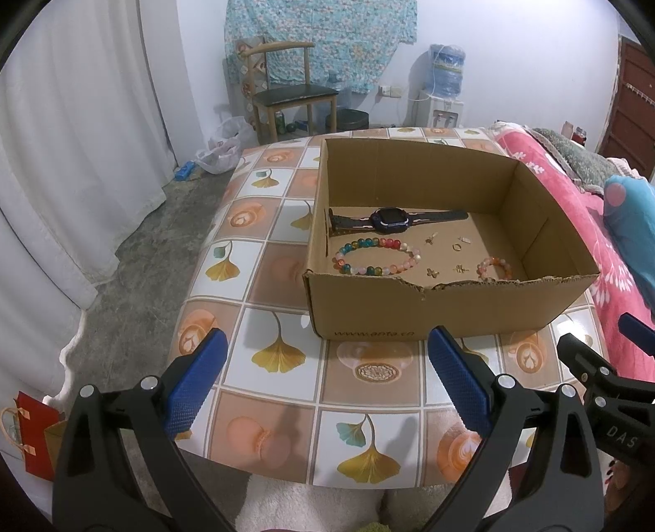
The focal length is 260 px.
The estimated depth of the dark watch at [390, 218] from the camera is 33.4 cm.
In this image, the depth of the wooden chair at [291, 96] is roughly 107.0 cm.
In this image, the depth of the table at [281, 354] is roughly 24.0 cm.
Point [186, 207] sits 114.4 cm from the camera.
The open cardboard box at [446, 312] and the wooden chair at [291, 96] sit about 128.5 cm from each other.
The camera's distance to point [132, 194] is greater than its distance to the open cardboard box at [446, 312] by 81.1 cm.
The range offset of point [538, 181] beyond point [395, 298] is 7.0 cm.
